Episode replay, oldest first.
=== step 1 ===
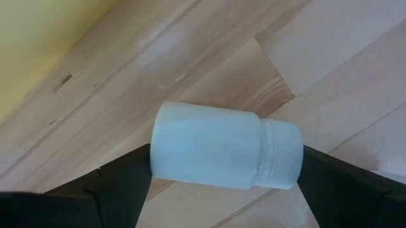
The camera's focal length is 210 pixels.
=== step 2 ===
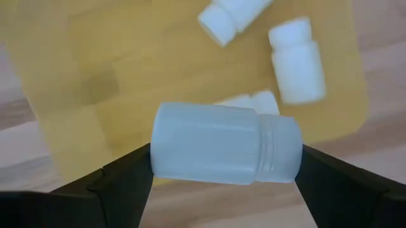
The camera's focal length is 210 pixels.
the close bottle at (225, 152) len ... 0.07 metres
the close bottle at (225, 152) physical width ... 0.04 metres
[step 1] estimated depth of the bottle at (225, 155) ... 0.09 metres
